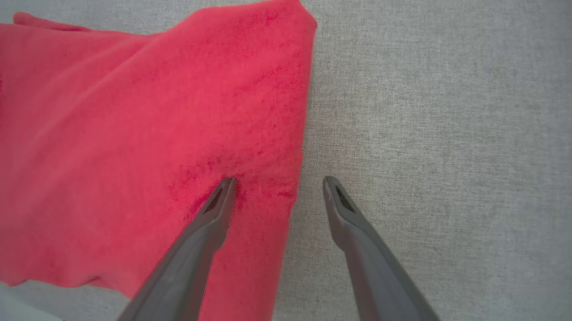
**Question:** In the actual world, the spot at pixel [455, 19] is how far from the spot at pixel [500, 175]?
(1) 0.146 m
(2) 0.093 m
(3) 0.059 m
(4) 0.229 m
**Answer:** (2) 0.093 m

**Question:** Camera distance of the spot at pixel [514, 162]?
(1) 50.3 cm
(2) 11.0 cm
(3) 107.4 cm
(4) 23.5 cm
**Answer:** (2) 11.0 cm

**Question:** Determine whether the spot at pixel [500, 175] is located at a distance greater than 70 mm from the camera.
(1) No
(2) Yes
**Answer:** (2) Yes

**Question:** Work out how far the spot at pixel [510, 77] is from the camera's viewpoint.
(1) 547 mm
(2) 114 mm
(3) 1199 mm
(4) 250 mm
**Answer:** (2) 114 mm

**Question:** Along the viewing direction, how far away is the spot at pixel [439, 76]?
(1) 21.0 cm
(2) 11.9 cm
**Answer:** (2) 11.9 cm

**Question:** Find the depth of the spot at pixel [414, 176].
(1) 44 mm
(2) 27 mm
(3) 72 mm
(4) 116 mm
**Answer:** (4) 116 mm

